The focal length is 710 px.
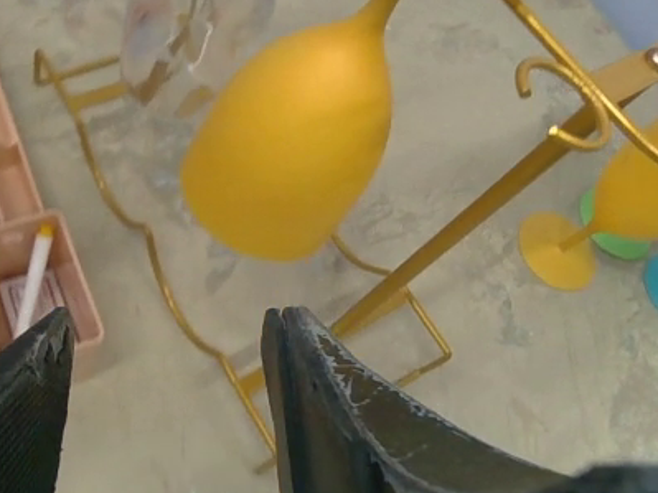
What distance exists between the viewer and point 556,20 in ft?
2.659

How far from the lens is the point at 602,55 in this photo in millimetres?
811

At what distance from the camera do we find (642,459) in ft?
1.960

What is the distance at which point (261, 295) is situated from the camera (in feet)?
1.733

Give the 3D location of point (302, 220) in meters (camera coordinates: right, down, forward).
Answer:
(-0.013, -0.012, 0.309)

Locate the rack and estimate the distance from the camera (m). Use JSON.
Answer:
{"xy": [462, 231], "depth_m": 0.347}

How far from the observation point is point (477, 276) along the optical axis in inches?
24.11

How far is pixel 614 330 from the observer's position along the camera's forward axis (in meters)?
0.644

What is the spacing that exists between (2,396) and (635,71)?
223mm

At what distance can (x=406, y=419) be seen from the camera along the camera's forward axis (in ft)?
0.305

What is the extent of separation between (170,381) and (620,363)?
378mm

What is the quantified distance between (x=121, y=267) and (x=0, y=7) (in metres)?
0.252

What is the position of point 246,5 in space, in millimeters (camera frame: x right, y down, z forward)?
(-38, -110, 315)

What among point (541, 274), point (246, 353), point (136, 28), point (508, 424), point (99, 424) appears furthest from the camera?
point (541, 274)

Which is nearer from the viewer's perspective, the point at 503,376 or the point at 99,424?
the point at 99,424

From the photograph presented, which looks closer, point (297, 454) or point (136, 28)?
point (297, 454)

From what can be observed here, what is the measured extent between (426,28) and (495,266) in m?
0.259

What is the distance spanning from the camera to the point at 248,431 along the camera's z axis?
483 mm
